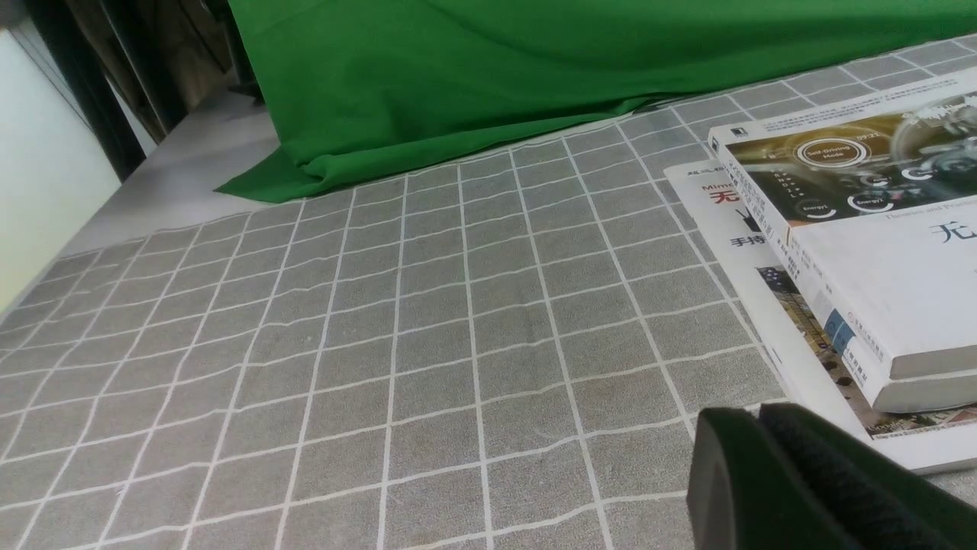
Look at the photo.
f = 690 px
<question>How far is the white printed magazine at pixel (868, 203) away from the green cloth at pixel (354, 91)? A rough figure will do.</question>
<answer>448 mm</answer>
